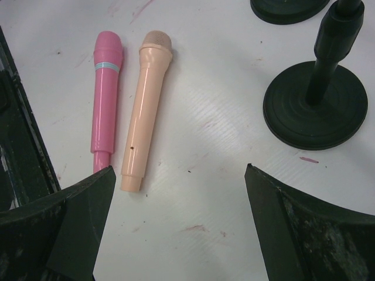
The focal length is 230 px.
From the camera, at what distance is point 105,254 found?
310 mm

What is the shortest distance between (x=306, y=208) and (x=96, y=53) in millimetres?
379

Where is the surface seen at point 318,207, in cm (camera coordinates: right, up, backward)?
(4.5, -2.3, -8.0)

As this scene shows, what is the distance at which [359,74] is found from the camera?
0.267 meters

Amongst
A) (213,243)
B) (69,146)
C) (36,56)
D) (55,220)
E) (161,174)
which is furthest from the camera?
(36,56)

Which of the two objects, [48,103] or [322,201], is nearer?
[322,201]

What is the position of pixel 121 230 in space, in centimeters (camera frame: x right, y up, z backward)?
(-9.1, -12.1, -31.2)

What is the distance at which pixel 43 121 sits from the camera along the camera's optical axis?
420 millimetres

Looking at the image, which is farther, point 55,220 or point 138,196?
point 138,196

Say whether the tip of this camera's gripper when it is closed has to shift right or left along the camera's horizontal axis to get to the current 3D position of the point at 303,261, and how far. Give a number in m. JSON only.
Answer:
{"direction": "right", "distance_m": 0.044}

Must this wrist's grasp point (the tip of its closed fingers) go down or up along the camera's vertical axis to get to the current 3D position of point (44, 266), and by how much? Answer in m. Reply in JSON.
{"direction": "down", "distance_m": 0.023}

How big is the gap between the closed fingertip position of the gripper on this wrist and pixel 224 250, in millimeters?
163

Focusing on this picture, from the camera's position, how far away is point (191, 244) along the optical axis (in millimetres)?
277

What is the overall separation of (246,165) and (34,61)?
48.7cm

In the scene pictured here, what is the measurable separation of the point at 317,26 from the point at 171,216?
314 millimetres

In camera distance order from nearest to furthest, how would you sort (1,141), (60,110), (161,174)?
1. (161,174)
2. (60,110)
3. (1,141)

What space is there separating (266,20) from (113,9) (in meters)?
0.297

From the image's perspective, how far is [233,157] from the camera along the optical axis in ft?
0.951

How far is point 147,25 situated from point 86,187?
0.370 meters

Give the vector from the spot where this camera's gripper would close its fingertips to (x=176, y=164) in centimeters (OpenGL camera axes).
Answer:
(-1.1, -1.1, -16.3)

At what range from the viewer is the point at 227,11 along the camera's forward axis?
1.158 feet

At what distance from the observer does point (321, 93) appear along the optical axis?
0.234 m

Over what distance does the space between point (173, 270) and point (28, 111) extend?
1.339 feet

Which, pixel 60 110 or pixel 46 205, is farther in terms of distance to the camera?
pixel 60 110

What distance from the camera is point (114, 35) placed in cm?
37.4

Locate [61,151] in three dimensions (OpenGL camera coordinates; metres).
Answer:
(-0.217, -0.016, -0.387)

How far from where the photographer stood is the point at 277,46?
31.1cm
